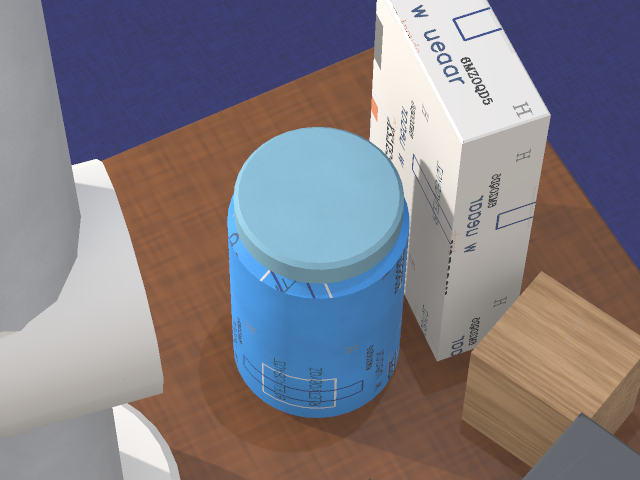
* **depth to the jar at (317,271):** 34.7 inches
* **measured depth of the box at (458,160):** 34.1 inches
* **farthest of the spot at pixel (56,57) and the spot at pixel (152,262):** the spot at pixel (56,57)
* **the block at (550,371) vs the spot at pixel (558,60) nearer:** the block at (550,371)
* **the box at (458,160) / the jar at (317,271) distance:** 2.9 inches
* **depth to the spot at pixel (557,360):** 36.8 inches
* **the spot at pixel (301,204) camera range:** 35.2 inches
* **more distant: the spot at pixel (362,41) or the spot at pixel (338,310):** the spot at pixel (362,41)
